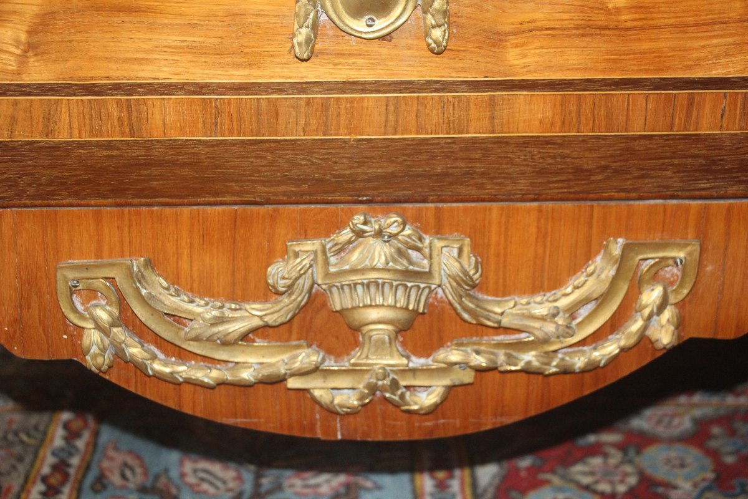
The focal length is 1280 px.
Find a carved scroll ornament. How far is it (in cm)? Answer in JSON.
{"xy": [380, 312], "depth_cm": 57.6}
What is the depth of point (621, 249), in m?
0.57
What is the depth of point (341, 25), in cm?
52.3
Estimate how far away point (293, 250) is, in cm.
56.4
